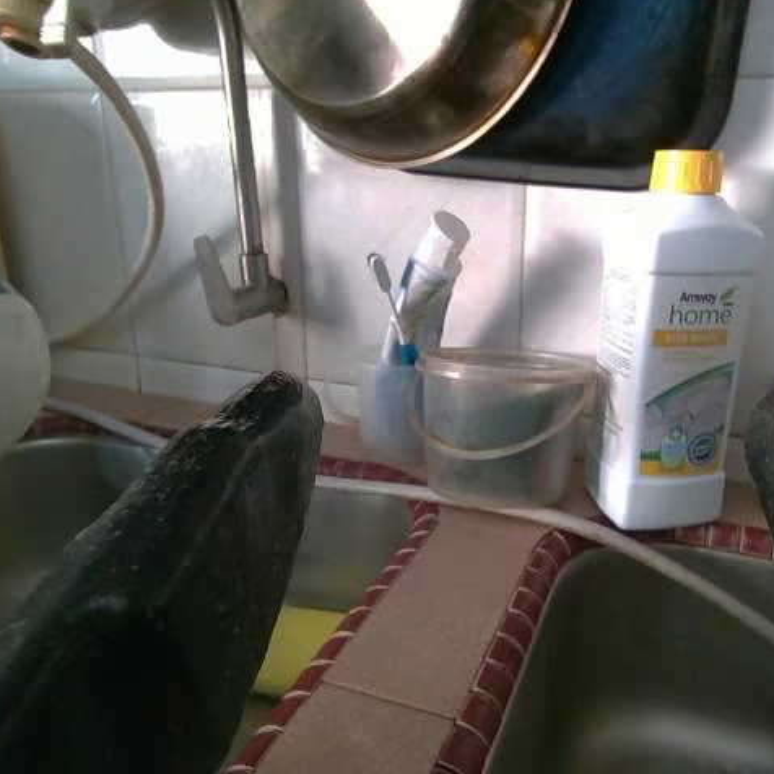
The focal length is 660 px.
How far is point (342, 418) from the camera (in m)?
0.562
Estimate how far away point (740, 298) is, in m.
0.367
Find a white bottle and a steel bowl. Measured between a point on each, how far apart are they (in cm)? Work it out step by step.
White bottle: at (680, 252), depth ≈ 35.2 cm
Steel bowl: at (399, 78), depth ≈ 38.6 cm
Difference across the image ≈ 19.0 cm
Depth difference = 38.6 - 35.2 = 3.4 cm
Distance = √(difference across the image² + depth difference²) = √(19.0² + 3.4²) = 19.3 cm
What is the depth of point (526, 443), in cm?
39.3
